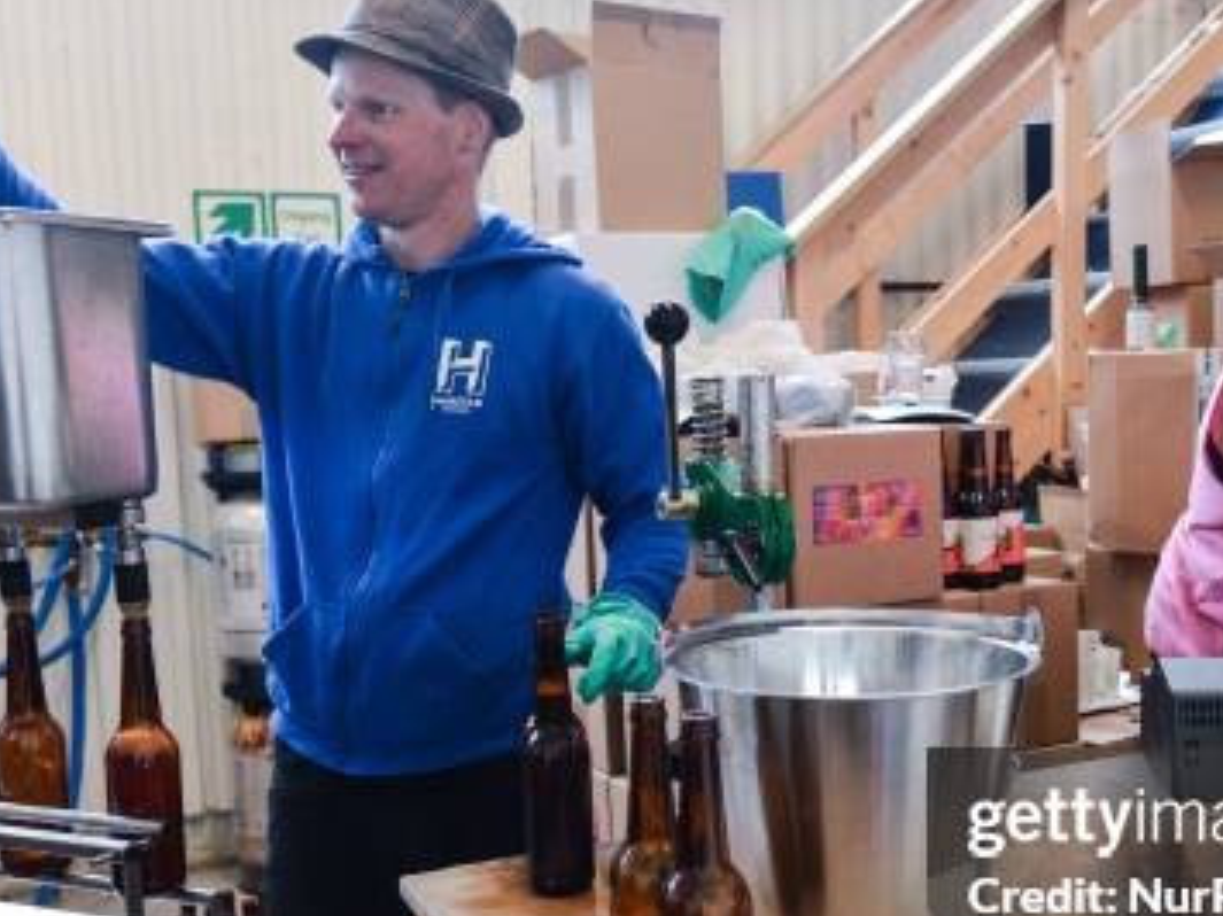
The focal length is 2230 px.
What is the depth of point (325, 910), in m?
2.21
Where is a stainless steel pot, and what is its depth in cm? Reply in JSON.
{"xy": [852, 786], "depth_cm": 152.2}
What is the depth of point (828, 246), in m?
3.84
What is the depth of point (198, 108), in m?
4.01
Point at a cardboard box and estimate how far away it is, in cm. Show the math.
Position in the image: (625, 122)
Opposite edges: (625, 8), (628, 229)
Size in the image = √((628 − 625)² + (229 − 8)²) = 221 px
Actual size ≈ 31.5 cm
Depth = focal length × actual size ÷ size in the image = 2230 × 31.5 ÷ 221 = 317.9 cm
